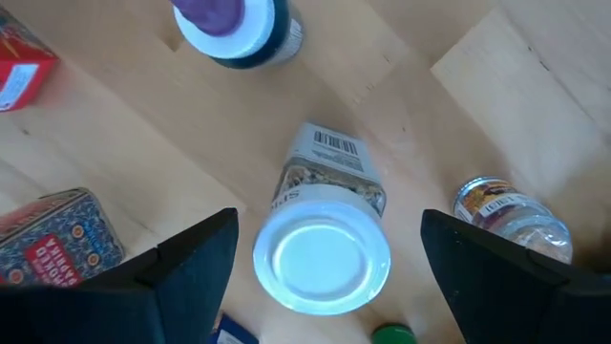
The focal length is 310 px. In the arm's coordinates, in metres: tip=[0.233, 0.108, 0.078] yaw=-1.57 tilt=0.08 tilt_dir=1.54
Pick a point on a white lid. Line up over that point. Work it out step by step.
White lid: pixel (321, 253)
Spot straight below the gripper: (334, 222)
Offset right in the image ~ -0.004 m
Offset up in the image ~ -0.003 m
Image right, in the arm's axes = (cos(yaw), sin(yaw)) = (cos(-1.57), sin(-1.57)) = (0.001, -1.000)
Image up, in the arm's axes = (-sin(yaw), cos(yaw)) = (1.000, 0.001)
Move = offset right * image right + offset up * image up = -0.004 * (0.001, -1.000) + (-0.003) * (1.000, 0.001) = (-0.003, 0.004) m
Target = tip + move = (0.233, 0.108) + (-0.003, 0.004) = (0.230, 0.112) m
Length of the move = sqrt((-0.003)**2 + 0.004**2) = 0.005 m
Lined up to begin with (within 0.02 m)? 0.005 < 0.02, so yes
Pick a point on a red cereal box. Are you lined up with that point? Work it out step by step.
Red cereal box: pixel (29, 60)
Spot straight below the gripper: (334, 222)
Offset right in the image ~ -0.167 m
Offset up in the image ~ 0.052 m
Image right, in the arm's axes = (cos(yaw), sin(yaw)) = (cos(-1.57), sin(-1.57)) = (0.001, -1.000)
Image up, in the arm's axes = (-sin(yaw), cos(yaw)) = (1.000, 0.001)
Move = offset right * image right + offset up * image up = -0.167 * (0.001, -1.000) + 0.052 * (1.000, 0.001) = (0.052, 0.167) m
Target = tip + move = (0.233, 0.108) + (0.052, 0.167) = (0.285, 0.275) m
Length of the move = sqrt(0.052**2 + 0.167**2) = 0.175 m
Lined up (within 0.02 m)? 0.175 >= 0.02, so no
